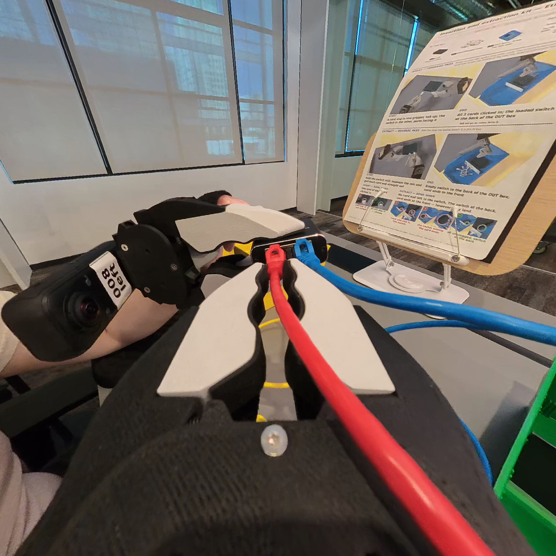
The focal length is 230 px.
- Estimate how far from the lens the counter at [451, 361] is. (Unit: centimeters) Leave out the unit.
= 38.6
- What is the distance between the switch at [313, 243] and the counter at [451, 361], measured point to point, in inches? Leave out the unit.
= 15.2
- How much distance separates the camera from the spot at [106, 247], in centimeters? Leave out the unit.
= 19.0
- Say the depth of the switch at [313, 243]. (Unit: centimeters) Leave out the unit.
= 15.3
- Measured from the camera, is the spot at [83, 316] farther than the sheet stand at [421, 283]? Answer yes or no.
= no
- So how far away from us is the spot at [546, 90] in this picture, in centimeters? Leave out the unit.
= 33.4
